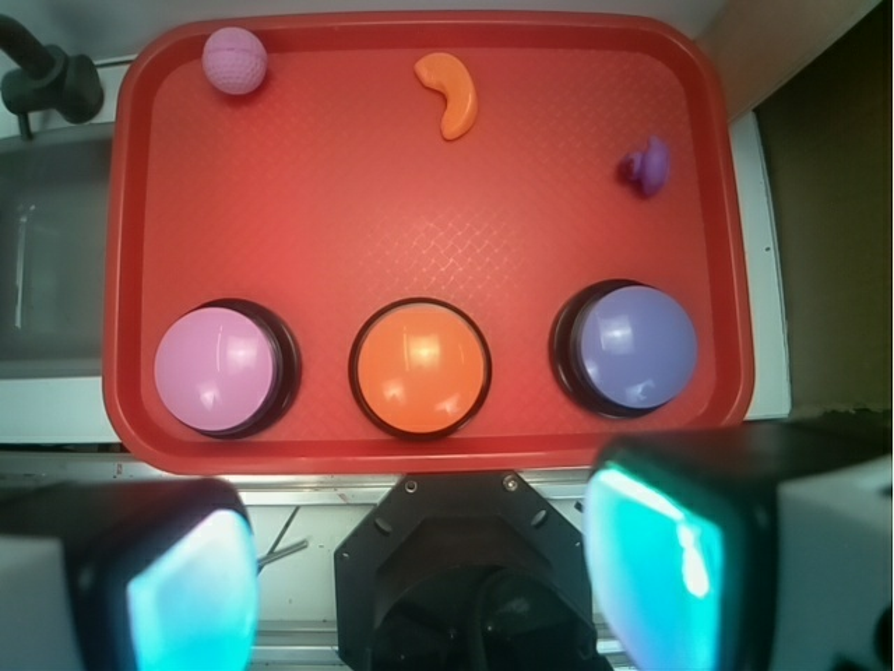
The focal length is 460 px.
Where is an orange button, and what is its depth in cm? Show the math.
Position in the image: (421, 366)
Opposite edges: (419, 298), (419, 438)
Apparent size = 438 − 298 = 140 px
Actual size ≈ 8.1 cm
Depth = focal length × actual size ÷ apparent size = 460 × 8.1 ÷ 140 = 26.6 cm
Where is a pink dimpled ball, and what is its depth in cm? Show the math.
Position in the image: (235, 59)
Opposite edges: (234, 27), (234, 95)
Apparent size = 95 − 27 = 68 px
Actual size ≈ 4.5 cm
Depth = focal length × actual size ÷ apparent size = 460 × 4.5 ÷ 68 = 30.4 cm
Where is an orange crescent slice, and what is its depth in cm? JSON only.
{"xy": [450, 94], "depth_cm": 30.5}
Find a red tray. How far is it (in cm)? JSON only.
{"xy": [351, 210], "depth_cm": 30.4}
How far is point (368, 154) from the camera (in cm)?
30.7
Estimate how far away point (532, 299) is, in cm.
30.1
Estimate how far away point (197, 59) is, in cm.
31.2
